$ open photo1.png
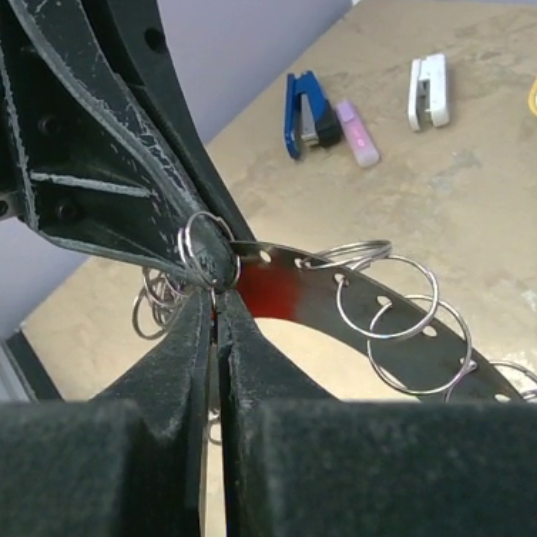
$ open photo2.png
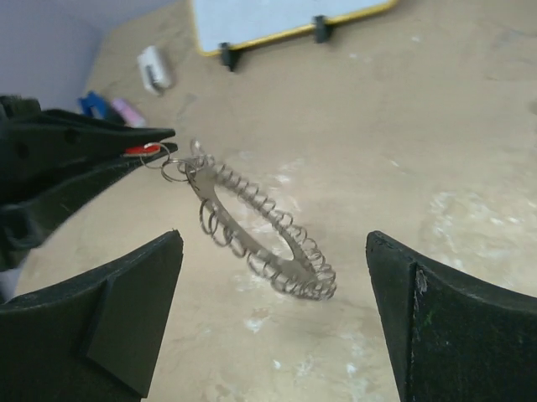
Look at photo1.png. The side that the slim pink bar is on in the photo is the right.
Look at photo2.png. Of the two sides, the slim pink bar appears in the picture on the left.
